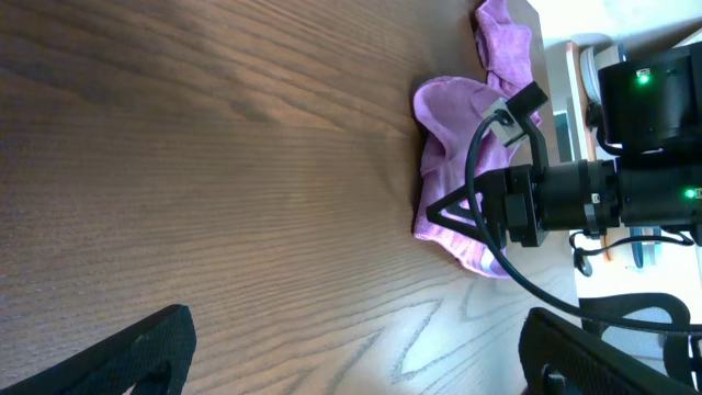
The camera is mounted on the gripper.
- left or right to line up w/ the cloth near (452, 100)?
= right
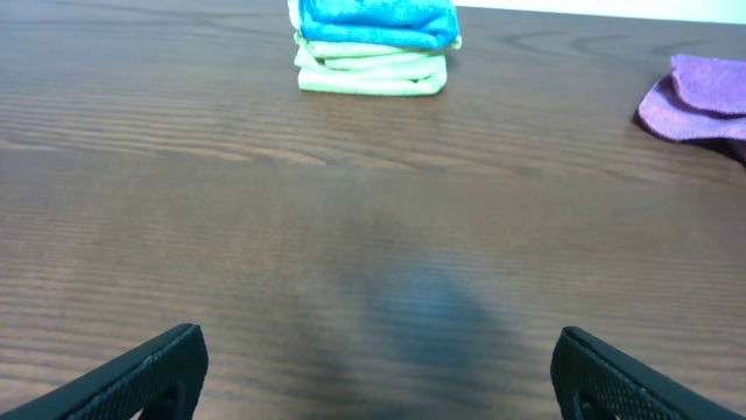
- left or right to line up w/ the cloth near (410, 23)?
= right
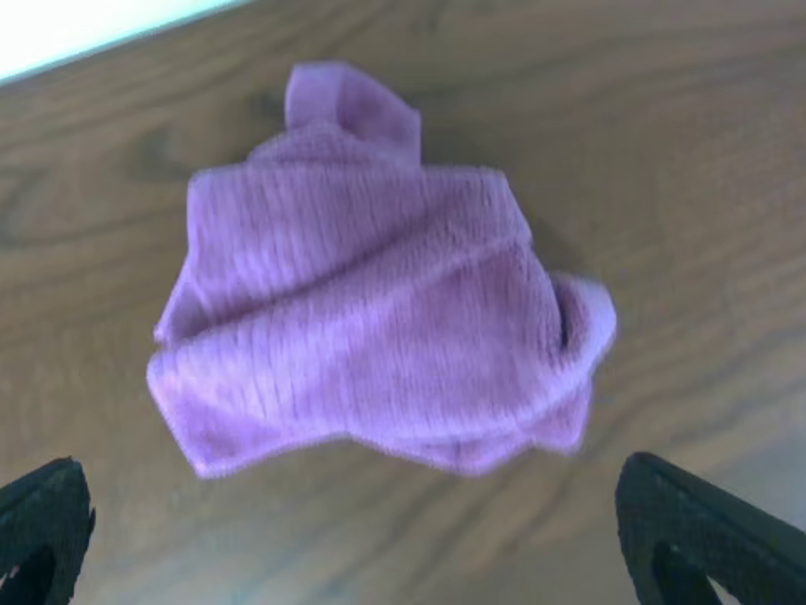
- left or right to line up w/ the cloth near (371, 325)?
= right
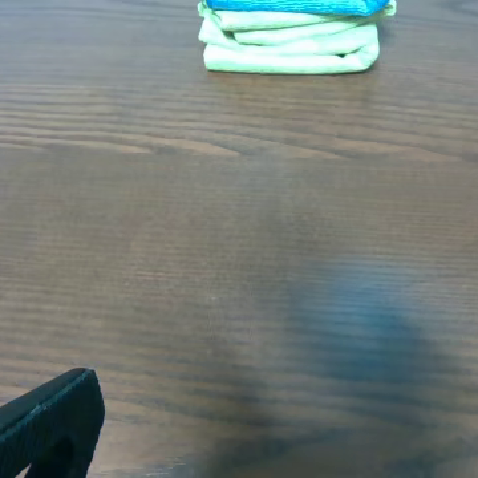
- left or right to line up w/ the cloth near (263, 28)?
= left
